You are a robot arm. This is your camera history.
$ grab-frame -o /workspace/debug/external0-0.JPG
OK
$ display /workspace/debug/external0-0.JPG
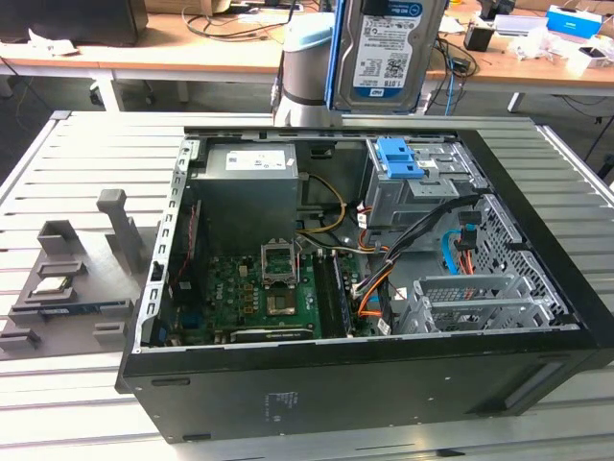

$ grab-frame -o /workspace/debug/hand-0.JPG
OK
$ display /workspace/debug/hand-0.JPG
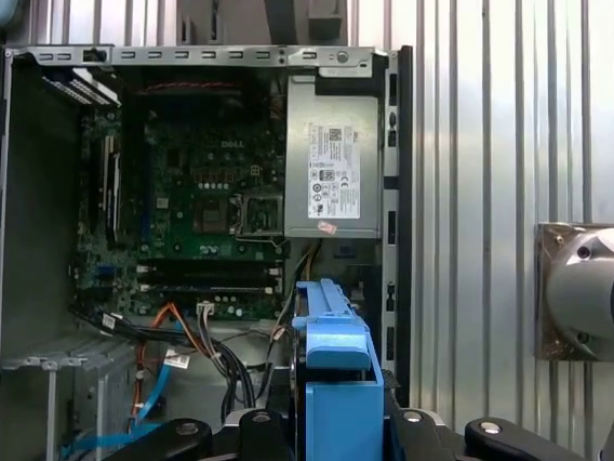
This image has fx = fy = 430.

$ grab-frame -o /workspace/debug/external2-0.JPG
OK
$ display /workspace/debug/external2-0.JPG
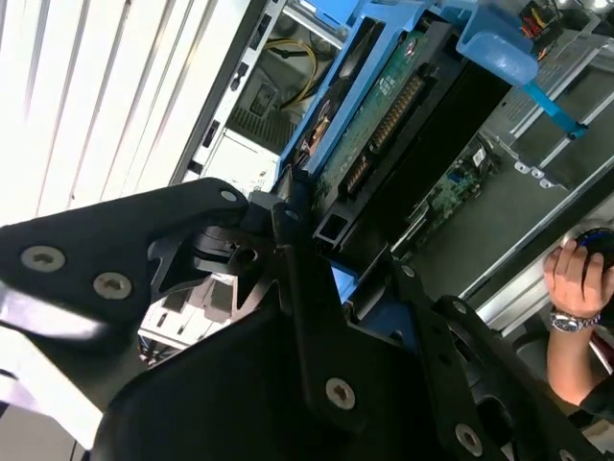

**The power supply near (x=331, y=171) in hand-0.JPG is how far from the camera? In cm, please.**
35.4 cm

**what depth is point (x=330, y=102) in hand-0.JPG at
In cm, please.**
35.6 cm

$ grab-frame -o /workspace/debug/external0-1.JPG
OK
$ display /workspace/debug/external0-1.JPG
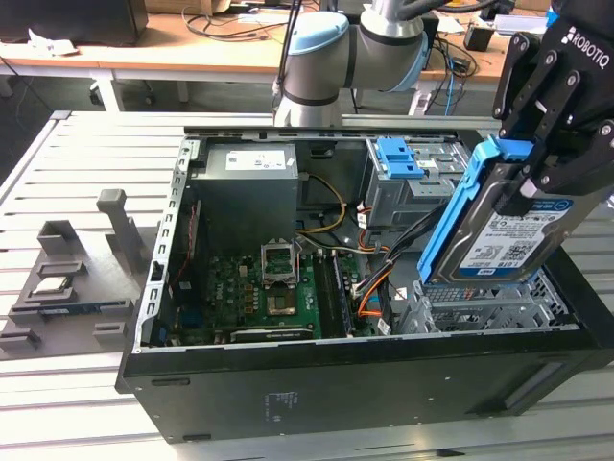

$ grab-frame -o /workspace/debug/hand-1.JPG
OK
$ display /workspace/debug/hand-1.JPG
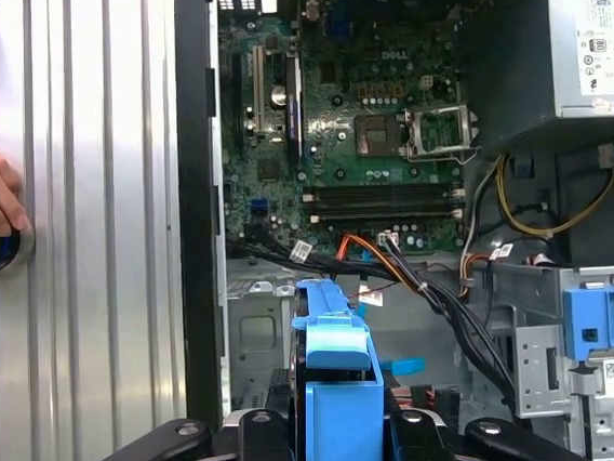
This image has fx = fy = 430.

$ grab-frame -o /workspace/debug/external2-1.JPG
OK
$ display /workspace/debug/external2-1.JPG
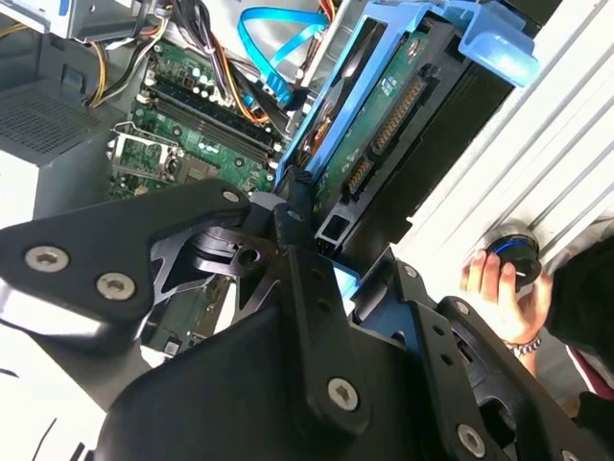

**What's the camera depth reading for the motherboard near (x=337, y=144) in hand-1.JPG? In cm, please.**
42.9 cm

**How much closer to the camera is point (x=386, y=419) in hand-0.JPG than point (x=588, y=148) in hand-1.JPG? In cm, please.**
27.0 cm

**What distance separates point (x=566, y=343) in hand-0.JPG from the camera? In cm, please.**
49.1 cm

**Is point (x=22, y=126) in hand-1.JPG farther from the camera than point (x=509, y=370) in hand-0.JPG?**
no

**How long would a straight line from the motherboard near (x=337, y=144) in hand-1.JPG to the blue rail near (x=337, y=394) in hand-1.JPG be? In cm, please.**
33.9 cm

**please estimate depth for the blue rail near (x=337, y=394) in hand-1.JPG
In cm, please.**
11.7 cm

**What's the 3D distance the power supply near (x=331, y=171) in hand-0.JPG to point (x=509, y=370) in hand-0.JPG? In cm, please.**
34.4 cm

